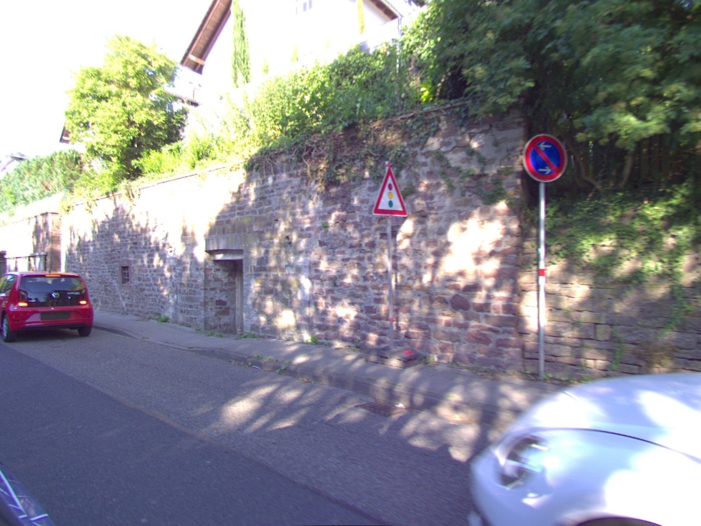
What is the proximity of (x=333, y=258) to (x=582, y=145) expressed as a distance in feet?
14.3

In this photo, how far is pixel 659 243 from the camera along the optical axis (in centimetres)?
513

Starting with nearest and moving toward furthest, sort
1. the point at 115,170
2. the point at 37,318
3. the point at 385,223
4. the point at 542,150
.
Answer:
1. the point at 542,150
2. the point at 385,223
3. the point at 37,318
4. the point at 115,170

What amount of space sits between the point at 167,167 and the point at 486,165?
32.5 ft

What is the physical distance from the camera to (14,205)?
27.3 meters

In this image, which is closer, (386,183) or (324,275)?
(386,183)

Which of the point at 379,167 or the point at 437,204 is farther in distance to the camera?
the point at 379,167

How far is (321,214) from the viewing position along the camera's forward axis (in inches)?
324

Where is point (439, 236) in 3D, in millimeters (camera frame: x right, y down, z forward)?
(1333, -392, 6564)

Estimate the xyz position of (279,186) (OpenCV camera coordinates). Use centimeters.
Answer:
(-145, -154, 897)

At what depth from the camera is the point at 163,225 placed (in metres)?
11.9

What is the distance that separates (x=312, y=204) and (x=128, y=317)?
8.52 metres

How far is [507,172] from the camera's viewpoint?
6029 mm

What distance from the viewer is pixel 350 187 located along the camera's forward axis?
773cm

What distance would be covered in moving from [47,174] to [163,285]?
52.6 ft

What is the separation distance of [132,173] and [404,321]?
1140cm

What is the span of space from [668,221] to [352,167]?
4.63m

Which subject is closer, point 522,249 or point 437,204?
point 522,249

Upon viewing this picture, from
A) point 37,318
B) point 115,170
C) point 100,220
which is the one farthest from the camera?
point 100,220

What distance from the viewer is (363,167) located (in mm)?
7509

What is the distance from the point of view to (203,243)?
1078 cm

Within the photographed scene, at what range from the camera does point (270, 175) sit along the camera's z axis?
30.1 ft

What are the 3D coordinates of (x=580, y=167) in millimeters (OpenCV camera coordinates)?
(2845, -1151, 5398)
